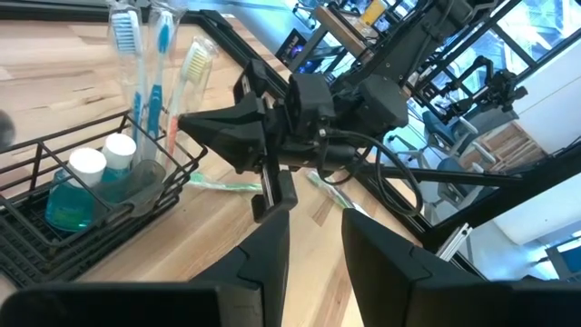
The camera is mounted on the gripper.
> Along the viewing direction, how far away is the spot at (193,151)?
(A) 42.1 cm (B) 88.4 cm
(A)
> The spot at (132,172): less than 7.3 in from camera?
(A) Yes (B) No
(B)
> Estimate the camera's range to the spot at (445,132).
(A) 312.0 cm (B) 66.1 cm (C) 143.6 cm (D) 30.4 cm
(A)
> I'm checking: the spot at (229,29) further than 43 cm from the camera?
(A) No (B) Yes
(B)
